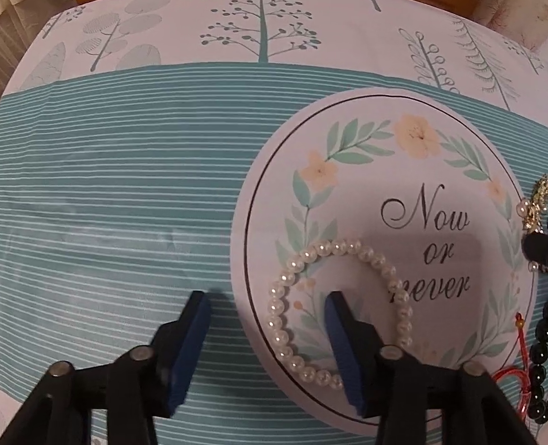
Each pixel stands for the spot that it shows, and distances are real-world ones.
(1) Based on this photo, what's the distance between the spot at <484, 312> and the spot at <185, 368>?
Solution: Roughly 15.8 cm.
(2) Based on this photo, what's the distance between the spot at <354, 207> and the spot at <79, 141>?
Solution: Roughly 16.7 cm.
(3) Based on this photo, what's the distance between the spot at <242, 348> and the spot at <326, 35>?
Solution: Roughly 20.7 cm.
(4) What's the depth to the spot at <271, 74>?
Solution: Roughly 16.3 cm.
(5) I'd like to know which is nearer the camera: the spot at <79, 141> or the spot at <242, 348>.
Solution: The spot at <242, 348>.
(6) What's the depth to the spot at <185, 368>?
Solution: Roughly 7.9 cm.
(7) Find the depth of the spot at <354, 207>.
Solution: Roughly 14.2 cm.
